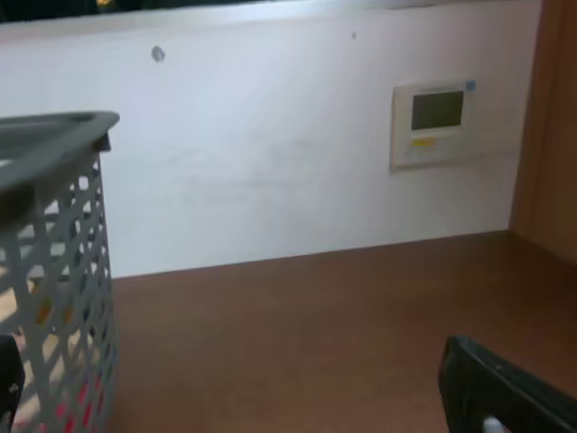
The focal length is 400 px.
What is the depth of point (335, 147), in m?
0.63
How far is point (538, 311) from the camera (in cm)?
49.3
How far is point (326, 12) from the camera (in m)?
0.56
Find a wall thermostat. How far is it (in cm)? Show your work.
Position in the image: (439, 121)
Endpoints: (433, 83), (433, 162)
Apparent size = 162 - 83 = 79 px
Actual size ~ 12.3 cm
Distance from the camera = focal length * actual size / apparent size = 400 * 12.3 / 79 = 62.3 cm
